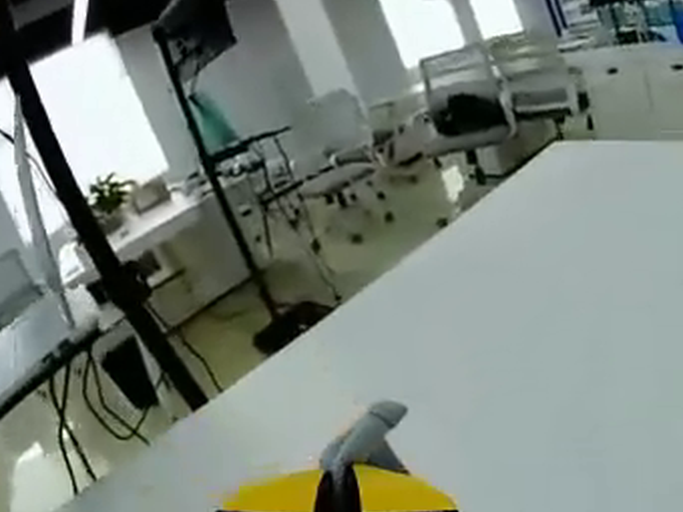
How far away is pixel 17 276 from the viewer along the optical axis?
257.1 cm

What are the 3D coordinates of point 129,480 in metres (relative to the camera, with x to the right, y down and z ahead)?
(-0.196, 0.207, 0.320)

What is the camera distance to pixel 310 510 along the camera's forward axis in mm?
84

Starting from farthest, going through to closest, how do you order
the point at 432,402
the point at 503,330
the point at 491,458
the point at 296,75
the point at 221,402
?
the point at 296,75, the point at 221,402, the point at 503,330, the point at 432,402, the point at 491,458

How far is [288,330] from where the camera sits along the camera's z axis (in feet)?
6.298

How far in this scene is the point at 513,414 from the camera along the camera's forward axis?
26.1cm

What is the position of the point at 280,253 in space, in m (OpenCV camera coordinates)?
(-0.433, -0.016, 3.011)

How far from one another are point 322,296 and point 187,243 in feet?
3.464

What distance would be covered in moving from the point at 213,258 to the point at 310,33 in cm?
256.3

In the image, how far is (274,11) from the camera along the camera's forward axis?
439.3 cm

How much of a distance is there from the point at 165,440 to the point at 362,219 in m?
2.848

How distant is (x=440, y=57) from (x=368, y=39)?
1687 mm

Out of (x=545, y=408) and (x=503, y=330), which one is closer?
(x=545, y=408)

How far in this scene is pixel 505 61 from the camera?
230.2cm

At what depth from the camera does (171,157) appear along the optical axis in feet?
13.604

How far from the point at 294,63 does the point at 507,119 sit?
317.7cm

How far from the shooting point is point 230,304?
9.051ft

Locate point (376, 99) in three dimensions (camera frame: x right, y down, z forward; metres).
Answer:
(0.348, -1.526, 3.949)

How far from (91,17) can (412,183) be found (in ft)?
11.934

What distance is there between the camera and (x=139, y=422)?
5.872 ft

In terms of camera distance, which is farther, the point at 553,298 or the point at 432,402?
the point at 553,298

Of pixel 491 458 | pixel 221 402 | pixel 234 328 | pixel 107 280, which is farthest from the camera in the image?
pixel 234 328

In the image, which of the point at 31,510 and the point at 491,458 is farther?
the point at 31,510
